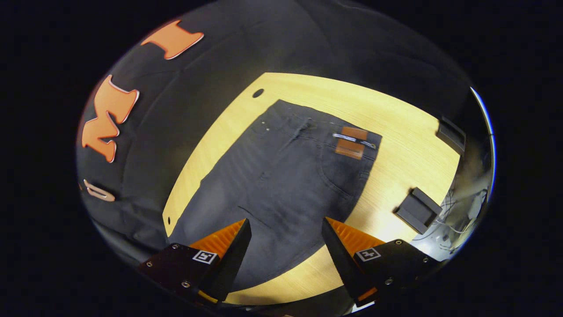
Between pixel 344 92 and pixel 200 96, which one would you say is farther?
pixel 200 96

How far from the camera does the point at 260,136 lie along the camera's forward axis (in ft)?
1.14

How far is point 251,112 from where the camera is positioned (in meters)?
0.44

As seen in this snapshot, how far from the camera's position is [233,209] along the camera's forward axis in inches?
11.67

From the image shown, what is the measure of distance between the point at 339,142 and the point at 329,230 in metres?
0.17

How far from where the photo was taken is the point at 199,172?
479mm

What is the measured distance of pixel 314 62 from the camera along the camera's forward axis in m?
0.52

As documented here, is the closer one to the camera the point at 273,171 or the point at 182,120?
the point at 273,171

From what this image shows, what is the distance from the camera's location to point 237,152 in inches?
14.67

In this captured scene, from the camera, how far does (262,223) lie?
24.0 cm

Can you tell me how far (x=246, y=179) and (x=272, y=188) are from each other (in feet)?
0.25

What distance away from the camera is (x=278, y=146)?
0.30 metres

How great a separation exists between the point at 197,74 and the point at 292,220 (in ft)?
1.96

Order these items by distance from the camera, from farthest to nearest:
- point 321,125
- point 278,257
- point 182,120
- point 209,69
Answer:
point 182,120
point 209,69
point 321,125
point 278,257

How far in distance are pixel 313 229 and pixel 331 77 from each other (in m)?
0.77

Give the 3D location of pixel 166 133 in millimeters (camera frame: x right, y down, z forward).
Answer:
(-486, -135, 427)

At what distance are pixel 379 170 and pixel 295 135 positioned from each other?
0.586 feet

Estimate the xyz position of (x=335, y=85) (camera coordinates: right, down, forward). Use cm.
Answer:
(14.6, -23.6, 31.1)

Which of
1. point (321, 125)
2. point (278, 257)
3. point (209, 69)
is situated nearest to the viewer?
point (278, 257)

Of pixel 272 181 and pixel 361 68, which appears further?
pixel 361 68

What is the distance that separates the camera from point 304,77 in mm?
393

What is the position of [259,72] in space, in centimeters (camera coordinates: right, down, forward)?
(-10.4, -45.9, 51.2)

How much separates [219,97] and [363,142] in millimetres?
563
